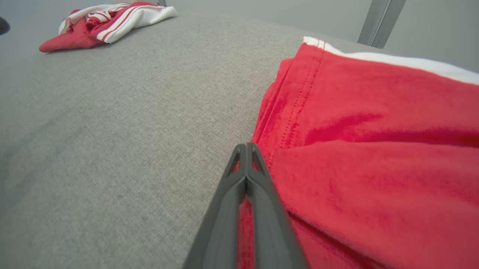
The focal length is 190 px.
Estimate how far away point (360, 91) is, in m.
0.116
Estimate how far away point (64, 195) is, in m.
0.135
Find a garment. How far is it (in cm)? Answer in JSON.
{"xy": [97, 24], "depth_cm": 29.7}
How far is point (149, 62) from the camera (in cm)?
24.2
